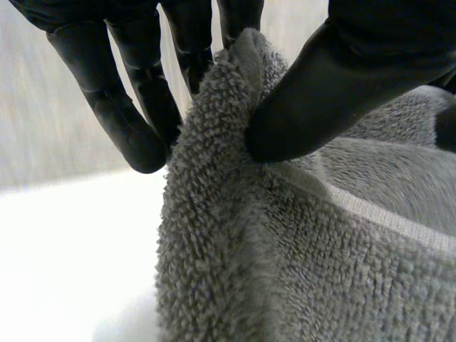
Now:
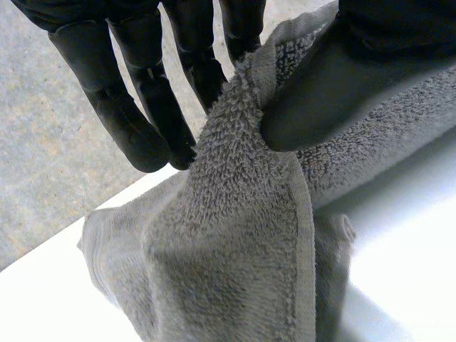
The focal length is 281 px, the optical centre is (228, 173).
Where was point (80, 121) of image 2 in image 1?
[52, 108]
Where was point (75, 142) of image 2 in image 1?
[37, 126]
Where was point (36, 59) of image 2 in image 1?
[33, 33]
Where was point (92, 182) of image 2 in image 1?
[37, 171]
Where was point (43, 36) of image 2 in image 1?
hidden
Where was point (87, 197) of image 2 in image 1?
[24, 184]
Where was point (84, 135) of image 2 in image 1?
[49, 123]
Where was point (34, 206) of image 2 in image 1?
out of view
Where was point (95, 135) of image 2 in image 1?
[61, 127]
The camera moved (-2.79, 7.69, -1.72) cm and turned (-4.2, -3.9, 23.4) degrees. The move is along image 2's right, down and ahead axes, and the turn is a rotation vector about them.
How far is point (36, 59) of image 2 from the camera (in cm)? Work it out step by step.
Match in image 1: (33, 33)
Lens distortion: small
Without the rotation = (33, 33) rotated by (4.2, 3.9, -23.4) degrees = (13, 100)
Parallax in y = 100 - 59 = 41 px
Pixels from centre = 100 - 173 = -73 px
Depth = (focal length * move down - pixels from centre * move ahead) / parallax = (281 * 7.69 - (-73) * (-1.72)) / 41 = (2160.89 - 125.56) / 41 = 2035.33 / 41 = 49.6 cm
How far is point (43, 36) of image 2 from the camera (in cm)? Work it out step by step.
Match in image 1: hidden, so can't triangulate
Estimated depth: about 49.0 cm
